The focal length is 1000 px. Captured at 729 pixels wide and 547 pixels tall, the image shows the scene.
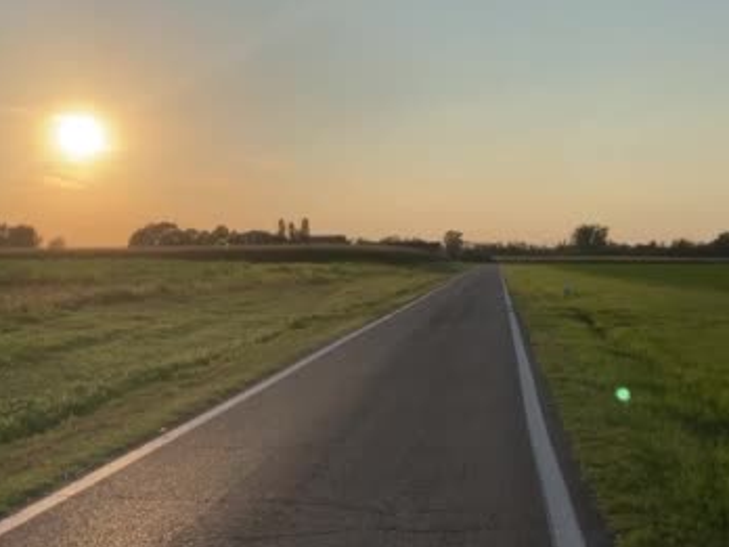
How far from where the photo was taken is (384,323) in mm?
27659

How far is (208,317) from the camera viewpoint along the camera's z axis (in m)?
31.0

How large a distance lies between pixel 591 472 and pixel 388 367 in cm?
846

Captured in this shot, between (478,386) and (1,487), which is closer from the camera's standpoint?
(1,487)

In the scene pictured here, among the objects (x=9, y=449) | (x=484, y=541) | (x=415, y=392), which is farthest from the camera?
(x=415, y=392)

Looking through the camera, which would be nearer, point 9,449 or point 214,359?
point 9,449

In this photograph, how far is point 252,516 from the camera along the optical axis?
7.14m

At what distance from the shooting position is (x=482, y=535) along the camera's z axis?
6650 millimetres

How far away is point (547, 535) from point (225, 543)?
83.6 inches

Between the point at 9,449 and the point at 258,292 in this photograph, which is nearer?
the point at 9,449

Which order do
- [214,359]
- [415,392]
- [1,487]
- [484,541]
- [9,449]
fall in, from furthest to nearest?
1. [214,359]
2. [415,392]
3. [9,449]
4. [1,487]
5. [484,541]

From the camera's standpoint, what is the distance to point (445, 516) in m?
7.15

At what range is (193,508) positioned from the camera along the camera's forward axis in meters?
7.38

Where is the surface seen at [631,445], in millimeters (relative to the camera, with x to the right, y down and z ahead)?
(2673, 1720, 10018)

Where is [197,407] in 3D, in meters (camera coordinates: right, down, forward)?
(-2.08, 1.68, 12.52)

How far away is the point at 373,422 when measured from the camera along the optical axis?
37.2 ft

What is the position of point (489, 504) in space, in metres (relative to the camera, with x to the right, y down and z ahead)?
(0.94, 1.73, 7.53)

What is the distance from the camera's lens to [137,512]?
727 centimetres

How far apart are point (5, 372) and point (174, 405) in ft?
16.4

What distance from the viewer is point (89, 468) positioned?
351 inches

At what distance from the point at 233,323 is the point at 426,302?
38.7 feet

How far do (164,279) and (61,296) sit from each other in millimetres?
19357

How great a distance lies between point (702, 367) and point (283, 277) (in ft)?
173
